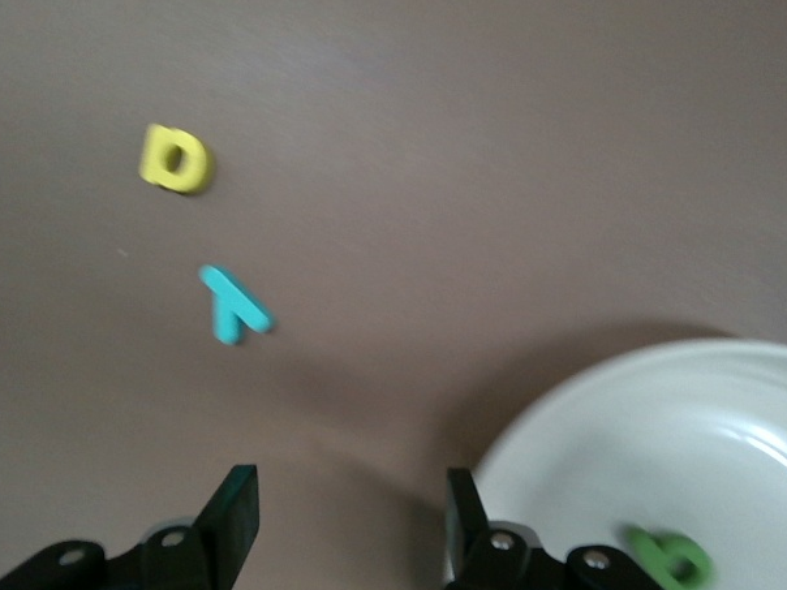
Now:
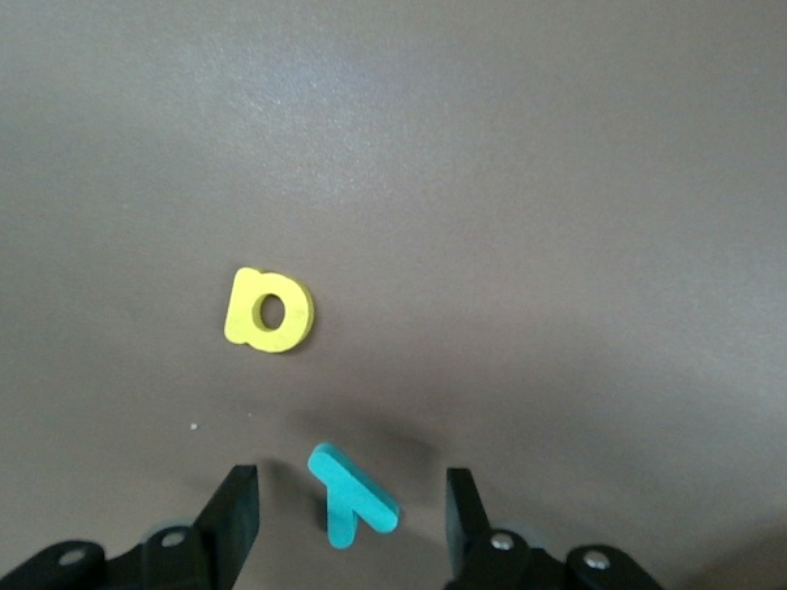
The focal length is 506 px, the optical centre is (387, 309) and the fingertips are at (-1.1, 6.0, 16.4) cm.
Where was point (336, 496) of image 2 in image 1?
[220, 301]
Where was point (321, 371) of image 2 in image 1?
[215, 210]
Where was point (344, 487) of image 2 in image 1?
[227, 295]
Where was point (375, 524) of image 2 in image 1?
[251, 324]
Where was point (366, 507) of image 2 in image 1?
[243, 309]
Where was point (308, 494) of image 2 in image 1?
[199, 298]
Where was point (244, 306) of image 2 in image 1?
[153, 153]
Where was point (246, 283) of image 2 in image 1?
[156, 134]
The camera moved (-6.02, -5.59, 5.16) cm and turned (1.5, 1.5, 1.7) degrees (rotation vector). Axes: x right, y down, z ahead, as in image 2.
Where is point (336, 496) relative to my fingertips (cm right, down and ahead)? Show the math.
Same point in image 1: (220, 301)
Lens distortion: small
Corrected for the turn = (220, 301) rotated by (-1.5, -1.5, -1.7) degrees = (205, 319)
Parallax in y = 319 - 496 = -177 px
Pixels from centre = 319 - 309 = 10 px
Depth = (focal length × move down - pixels from centre × move ahead) / parallax = (506 × (-5.59) - 10 × 5.16) / (-177) = (-2828.54 - 51.6) / (-177) = -2880.14 / (-177) = 16.3 cm
Right of the camera = (x - centre x) × depth / focal length = (336 - 387) × 16.3 / 506 = -1.6 cm
Down from the camera = (y - centre y) × depth / focal length = (496 - 309) × 16.3 / 506 = 6.0 cm
From the fingertips = (right, down, depth) - fingertips = (-1.6, 6.0, 16.3) - (-1.1, 6.0, 16.4) = (-0.5, 0.0, -0.1) cm
Between the fingers? yes
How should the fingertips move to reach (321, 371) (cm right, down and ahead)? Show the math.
Same point in image 1: (215, 210)
Lens distortion: small
Corrected for the turn = (215, 210) rotated by (-1.5, -1.5, -1.7) degrees = (198, 228)
Parallax in y = 228 - 371 = -143 px
Pixels from centre = 228 - 309 = -81 px
Depth = (focal length × move down - pixels from centre × move ahead) / parallax = (506 × (-5.59) - (-81) × 5.16) / (-143) = (-2828.54 - (-417.96)) / (-143) = -2410.58 / (-143) = 16.9 cm
Right of the camera = (x - centre x) × depth / focal length = (321 - 387) × 16.9 / 506 = -2.2 cm
Down from the camera = (y - centre y) × depth / focal length = (371 - 309) × 16.9 / 506 = 2.1 cm
From the fingertips = (right, down, depth) - fingertips = (-2.2, 2.1, 16.9) - (-1.1, 6.0, 16.4) = (-1.1, -3.9, 0.5) cm
Between the fingers? no
